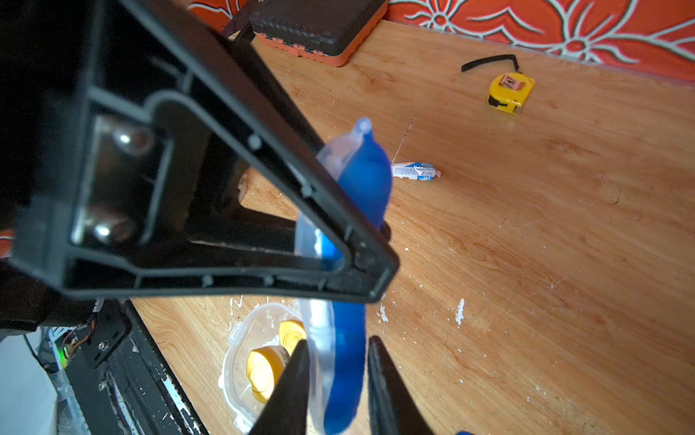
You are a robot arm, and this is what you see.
How far does the camera sit from the toothpaste tube at column 416, row 171 in centimetres? Leave out the unit.
35.7
Looking at the image, is the toothpaste tube at column 416, row 171 situated on the gripper's left or right?
right
